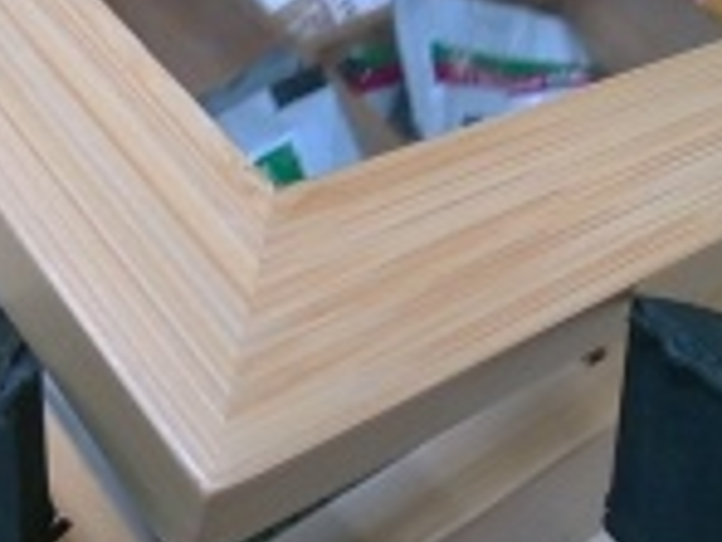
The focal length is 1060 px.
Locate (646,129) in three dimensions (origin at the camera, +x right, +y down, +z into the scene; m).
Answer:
(0.033, -0.017, 0.131)

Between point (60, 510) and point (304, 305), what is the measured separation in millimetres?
48

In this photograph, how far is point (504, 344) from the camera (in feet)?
0.312

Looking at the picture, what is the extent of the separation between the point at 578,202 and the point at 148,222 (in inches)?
1.80

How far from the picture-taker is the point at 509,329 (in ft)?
0.316

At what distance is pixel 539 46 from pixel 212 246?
0.133m

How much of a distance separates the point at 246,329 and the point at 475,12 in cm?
12.1

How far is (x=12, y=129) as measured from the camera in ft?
0.328

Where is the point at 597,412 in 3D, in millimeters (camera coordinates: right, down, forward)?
(30, 18, 140)

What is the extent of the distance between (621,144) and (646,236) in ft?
0.063

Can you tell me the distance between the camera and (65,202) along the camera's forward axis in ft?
0.309

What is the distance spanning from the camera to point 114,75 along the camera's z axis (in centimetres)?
11.2

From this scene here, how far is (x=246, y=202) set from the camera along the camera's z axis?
99mm

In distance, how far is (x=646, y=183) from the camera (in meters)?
0.121

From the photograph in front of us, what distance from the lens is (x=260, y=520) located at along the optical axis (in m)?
0.086

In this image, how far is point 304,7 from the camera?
0.713 ft

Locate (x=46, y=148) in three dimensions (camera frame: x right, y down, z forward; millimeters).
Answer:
(-30, -12, 98)
